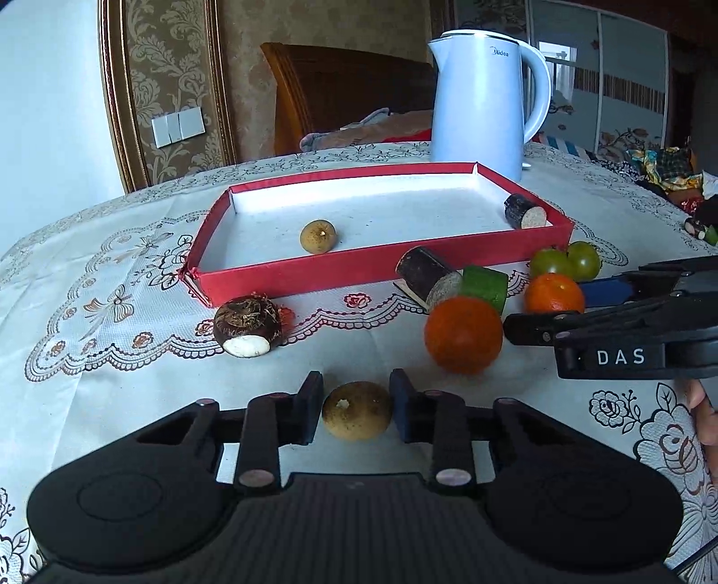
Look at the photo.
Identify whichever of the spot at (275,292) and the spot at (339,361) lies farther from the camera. the spot at (275,292)
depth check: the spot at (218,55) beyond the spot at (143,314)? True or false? true
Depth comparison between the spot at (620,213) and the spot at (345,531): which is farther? the spot at (620,213)
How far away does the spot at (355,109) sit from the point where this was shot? 1.379 m
